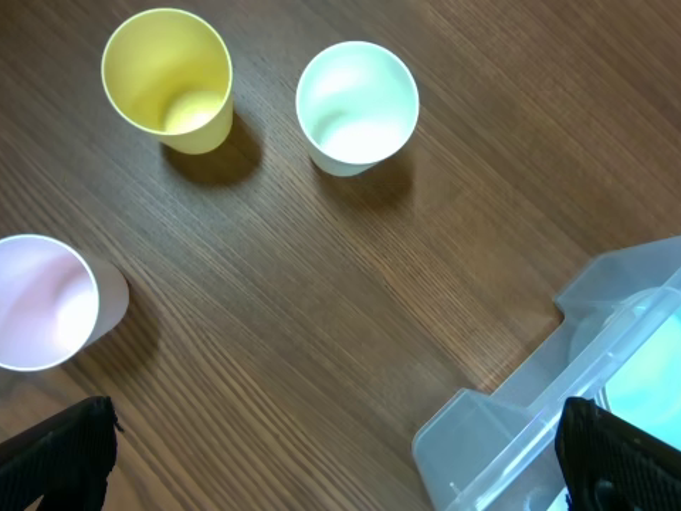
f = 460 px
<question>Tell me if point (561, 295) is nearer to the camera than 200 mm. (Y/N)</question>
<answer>N</answer>
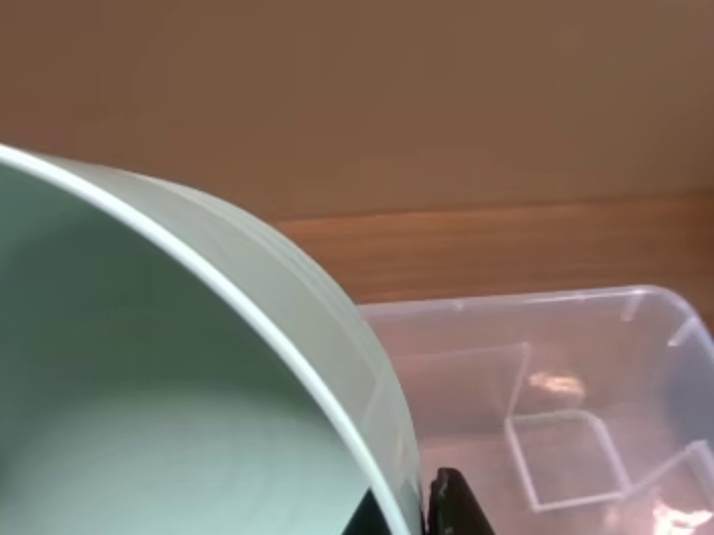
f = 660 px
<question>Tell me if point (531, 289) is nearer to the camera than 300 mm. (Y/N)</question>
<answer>N</answer>
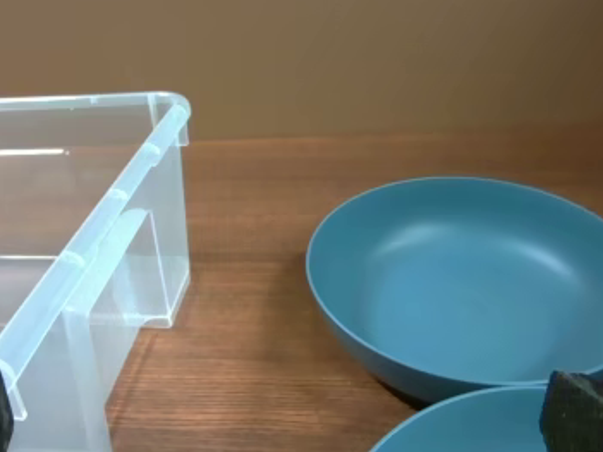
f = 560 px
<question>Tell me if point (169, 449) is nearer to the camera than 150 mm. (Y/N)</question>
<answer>N</answer>
